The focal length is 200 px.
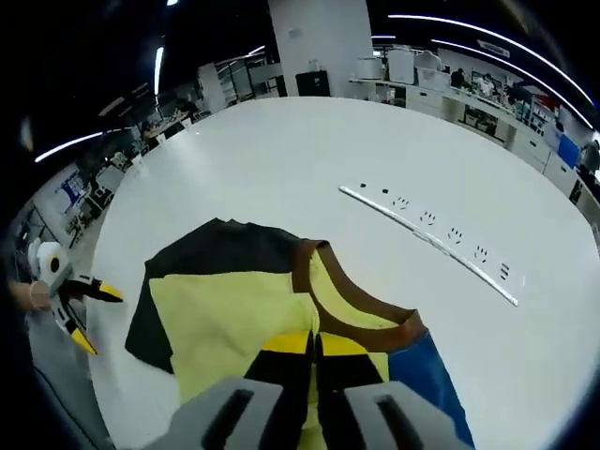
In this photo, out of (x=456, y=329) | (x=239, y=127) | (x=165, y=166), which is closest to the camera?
(x=456, y=329)

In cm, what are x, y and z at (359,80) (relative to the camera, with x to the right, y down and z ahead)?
(55.6, -181.8, 165.4)

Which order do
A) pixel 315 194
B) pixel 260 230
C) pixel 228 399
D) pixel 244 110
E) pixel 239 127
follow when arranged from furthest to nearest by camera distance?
1. pixel 244 110
2. pixel 239 127
3. pixel 315 194
4. pixel 260 230
5. pixel 228 399

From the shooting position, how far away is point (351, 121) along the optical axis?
0.509m

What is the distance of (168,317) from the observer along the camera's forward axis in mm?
150

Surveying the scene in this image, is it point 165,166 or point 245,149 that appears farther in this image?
point 165,166

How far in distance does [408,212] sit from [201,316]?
26.9 centimetres

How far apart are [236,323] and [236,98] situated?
20.075ft

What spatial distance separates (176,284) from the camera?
182 mm

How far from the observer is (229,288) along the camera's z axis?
0.187 metres

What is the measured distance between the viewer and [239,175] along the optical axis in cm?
36.9

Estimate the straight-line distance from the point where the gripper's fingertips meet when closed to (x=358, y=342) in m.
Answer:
0.039

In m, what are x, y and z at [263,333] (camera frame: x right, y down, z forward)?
(-0.038, 0.075, 0.145)

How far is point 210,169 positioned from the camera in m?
0.427

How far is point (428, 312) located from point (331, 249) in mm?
119

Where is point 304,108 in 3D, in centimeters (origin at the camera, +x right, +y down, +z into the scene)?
(-2.6, -55.7, 70.2)

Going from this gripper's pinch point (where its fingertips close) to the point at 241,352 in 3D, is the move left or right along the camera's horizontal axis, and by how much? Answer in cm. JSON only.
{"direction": "left", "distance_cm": 6.7}

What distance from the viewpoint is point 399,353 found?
126 mm

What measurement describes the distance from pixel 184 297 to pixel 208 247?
0.082 m

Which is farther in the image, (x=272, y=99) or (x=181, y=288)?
(x=272, y=99)

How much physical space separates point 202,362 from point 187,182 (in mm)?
431

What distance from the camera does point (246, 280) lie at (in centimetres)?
19.8

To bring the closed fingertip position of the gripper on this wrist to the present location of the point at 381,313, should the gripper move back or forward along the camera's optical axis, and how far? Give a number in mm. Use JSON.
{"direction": "forward", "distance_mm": 28}

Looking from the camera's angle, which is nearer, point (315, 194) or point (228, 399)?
point (228, 399)

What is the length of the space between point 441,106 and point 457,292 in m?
1.979

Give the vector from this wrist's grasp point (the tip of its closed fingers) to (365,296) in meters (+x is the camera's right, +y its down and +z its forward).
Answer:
(0.039, -0.003, 0.044)

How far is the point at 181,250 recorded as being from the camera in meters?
0.241
